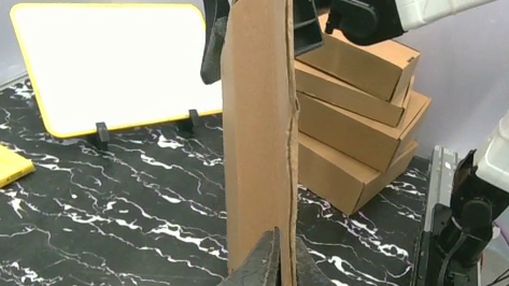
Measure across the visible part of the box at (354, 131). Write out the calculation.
Real size ~ 15.9 cm
Endpoints: (306, 134), (413, 129)
Apparent size = sqrt((413 - 306)**2 + (134 - 129)**2) = 107 px
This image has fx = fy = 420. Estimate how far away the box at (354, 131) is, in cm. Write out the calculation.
Distance from the camera = focal length * real size / apparent size = 420 * 15.9 / 107 = 62.4 cm
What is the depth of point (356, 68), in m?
0.59
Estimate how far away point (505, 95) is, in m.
0.74
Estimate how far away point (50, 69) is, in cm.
59.7
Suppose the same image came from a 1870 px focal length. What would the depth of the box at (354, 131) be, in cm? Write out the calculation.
Distance from the camera = focal length * real size / apparent size = 1870 * 15.9 / 107 = 277.9 cm
